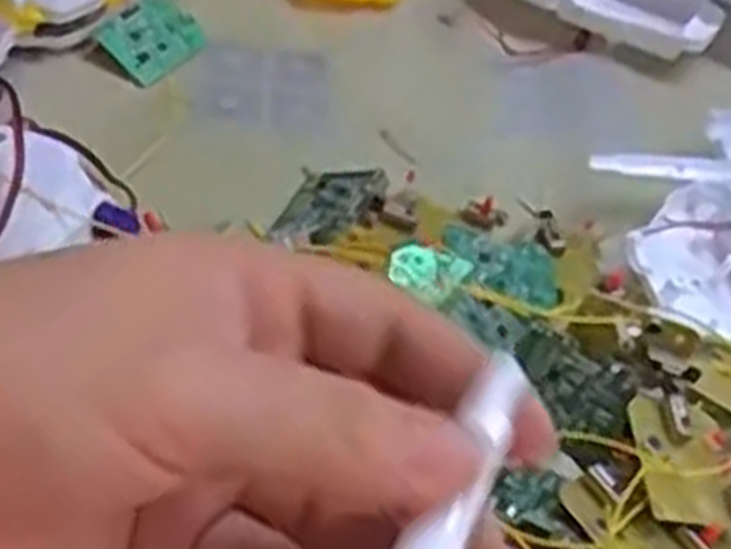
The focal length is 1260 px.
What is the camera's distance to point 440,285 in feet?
1.402

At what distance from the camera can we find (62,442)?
0.201 metres

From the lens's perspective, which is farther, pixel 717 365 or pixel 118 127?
pixel 118 127

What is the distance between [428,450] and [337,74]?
352mm

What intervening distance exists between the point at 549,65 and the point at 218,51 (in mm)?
147

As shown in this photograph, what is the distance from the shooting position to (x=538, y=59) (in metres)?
0.563

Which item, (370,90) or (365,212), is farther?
(370,90)

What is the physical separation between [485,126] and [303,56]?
0.286 ft

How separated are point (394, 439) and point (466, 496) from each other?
17 millimetres

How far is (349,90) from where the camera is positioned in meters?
0.541

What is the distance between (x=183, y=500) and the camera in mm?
239

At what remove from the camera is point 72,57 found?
0.541m

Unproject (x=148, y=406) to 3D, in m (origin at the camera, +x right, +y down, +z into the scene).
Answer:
(-0.035, 0.021, 0.201)

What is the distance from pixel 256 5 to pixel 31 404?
1.317ft

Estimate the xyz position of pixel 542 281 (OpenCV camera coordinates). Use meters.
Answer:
(0.065, 0.002, 0.460)

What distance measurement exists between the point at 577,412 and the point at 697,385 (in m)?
0.045

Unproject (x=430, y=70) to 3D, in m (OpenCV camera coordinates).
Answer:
(0.029, -0.090, 0.555)

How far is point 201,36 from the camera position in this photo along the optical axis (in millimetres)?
553

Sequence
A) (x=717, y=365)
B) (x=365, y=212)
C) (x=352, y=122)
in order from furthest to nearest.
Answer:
(x=352, y=122) > (x=365, y=212) > (x=717, y=365)

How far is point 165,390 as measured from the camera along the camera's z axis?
0.201 meters

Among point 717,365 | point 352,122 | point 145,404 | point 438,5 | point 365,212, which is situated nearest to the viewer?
point 145,404

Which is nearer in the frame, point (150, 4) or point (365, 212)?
point (365, 212)

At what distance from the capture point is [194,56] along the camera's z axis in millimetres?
545
